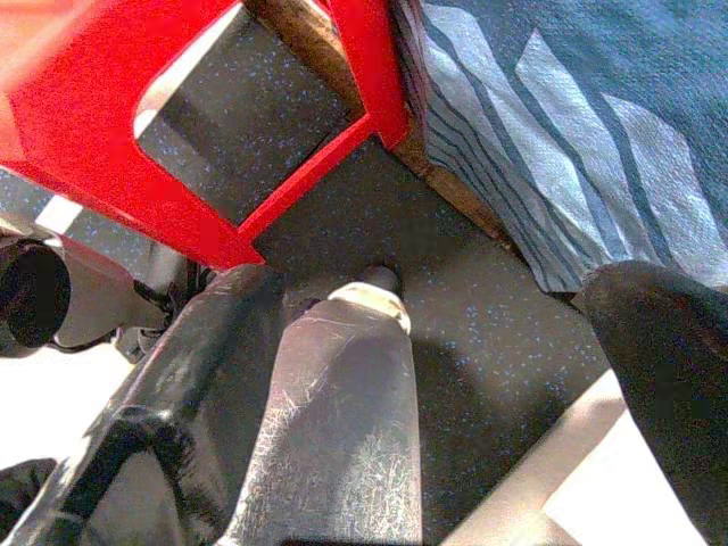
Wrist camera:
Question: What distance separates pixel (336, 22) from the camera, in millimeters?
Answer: About 360 mm.

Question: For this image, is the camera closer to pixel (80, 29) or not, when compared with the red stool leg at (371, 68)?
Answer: Yes.

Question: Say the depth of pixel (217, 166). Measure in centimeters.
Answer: The depth is 64.8 cm.

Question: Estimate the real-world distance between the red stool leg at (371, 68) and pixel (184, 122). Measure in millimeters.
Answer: I get 335 mm.

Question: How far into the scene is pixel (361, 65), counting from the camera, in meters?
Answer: About 0.427 m from the camera.

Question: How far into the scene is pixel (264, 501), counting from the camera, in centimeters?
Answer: About 9.9 cm from the camera.

